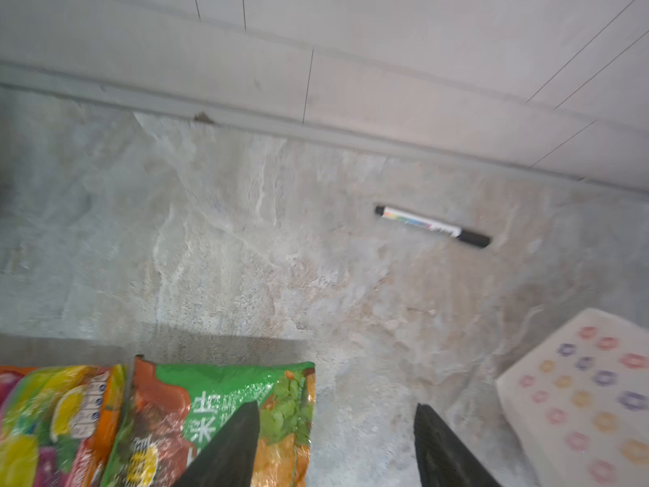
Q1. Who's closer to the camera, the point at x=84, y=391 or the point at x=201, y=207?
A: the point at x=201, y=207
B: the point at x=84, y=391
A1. B: the point at x=84, y=391

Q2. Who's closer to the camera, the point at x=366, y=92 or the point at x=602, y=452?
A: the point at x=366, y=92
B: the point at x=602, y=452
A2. B: the point at x=602, y=452

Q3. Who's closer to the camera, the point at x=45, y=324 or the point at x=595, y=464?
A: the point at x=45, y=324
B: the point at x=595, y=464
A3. B: the point at x=595, y=464

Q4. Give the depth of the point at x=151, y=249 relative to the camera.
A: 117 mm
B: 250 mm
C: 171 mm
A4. B: 250 mm

